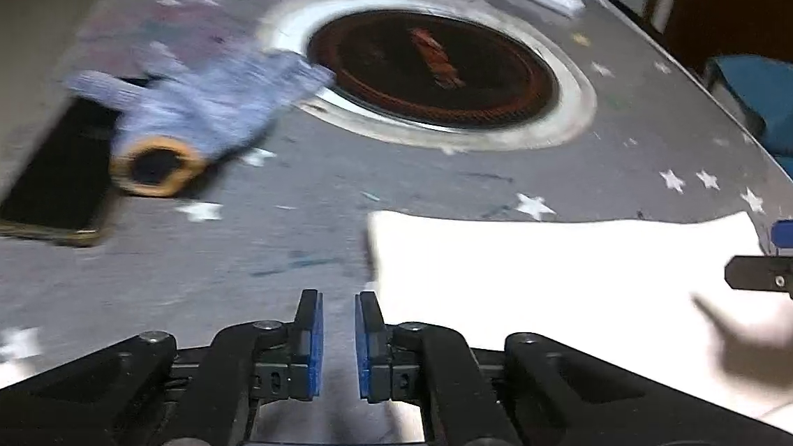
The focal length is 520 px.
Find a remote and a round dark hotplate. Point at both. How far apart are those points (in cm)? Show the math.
Remote: pixel (565, 2), depth ≈ 59.7 cm
Round dark hotplate: pixel (426, 68), depth ≈ 44.8 cm
Difference across the image ≈ 25.1 cm
Depth difference = 59.7 - 44.8 = 14.9 cm
Straight-line distance = √(difference across the image² + depth difference²) = √(25.1² + 14.9²) = 29.2 cm
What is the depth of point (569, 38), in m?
0.540
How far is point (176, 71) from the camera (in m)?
0.372
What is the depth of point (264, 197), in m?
0.297
